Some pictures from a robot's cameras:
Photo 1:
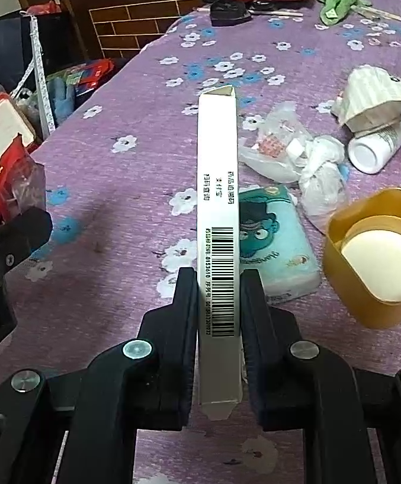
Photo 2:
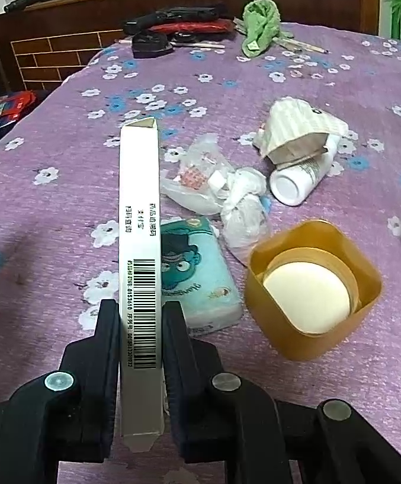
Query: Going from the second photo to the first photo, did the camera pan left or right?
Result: Left
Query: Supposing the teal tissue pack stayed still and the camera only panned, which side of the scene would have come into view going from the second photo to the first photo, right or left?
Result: Left
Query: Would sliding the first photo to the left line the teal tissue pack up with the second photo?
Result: Yes
